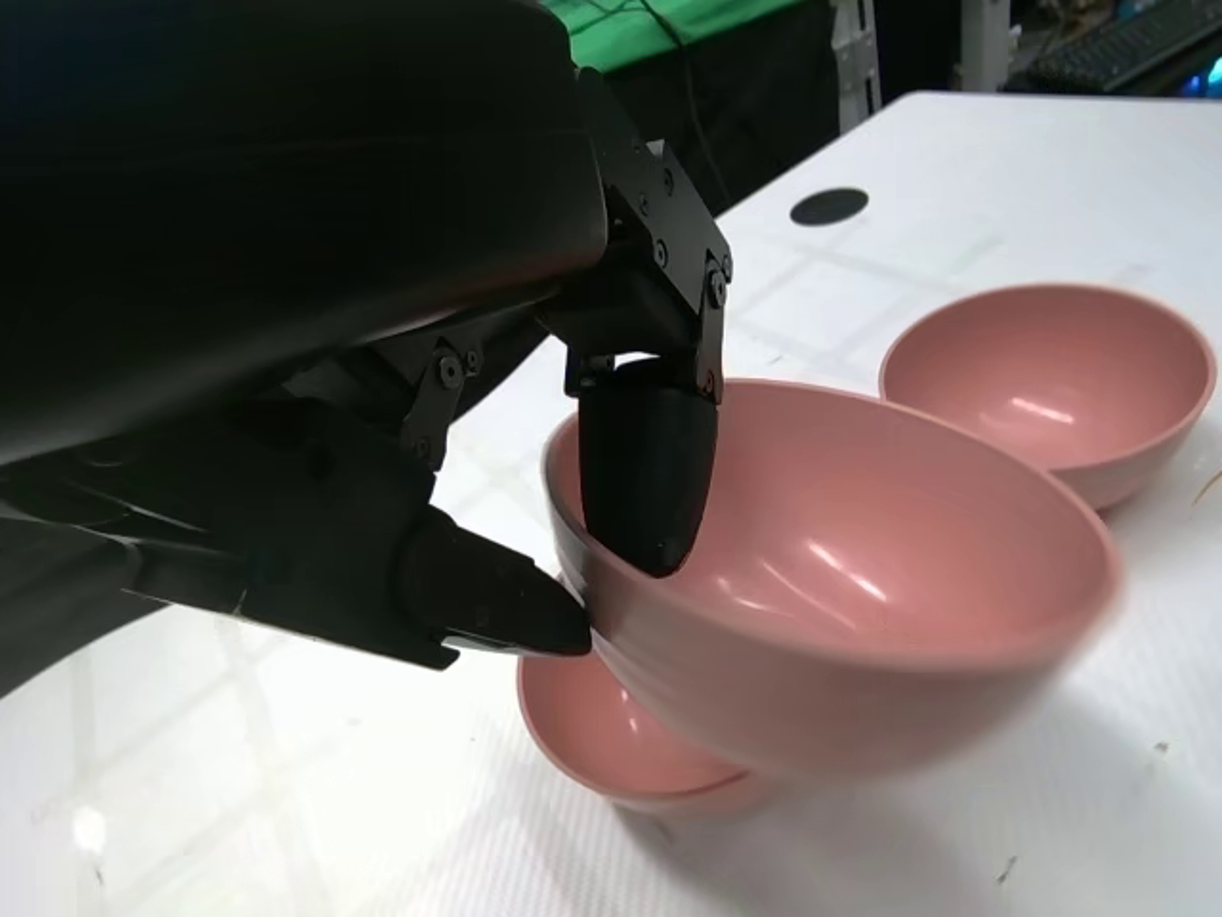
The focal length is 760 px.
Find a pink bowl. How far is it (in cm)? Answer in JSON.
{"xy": [592, 730], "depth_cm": 28.1}
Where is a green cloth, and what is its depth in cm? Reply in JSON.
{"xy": [613, 37], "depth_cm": 85.0}
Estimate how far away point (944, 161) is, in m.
0.572
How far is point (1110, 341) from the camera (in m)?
0.327
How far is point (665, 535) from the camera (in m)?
0.123
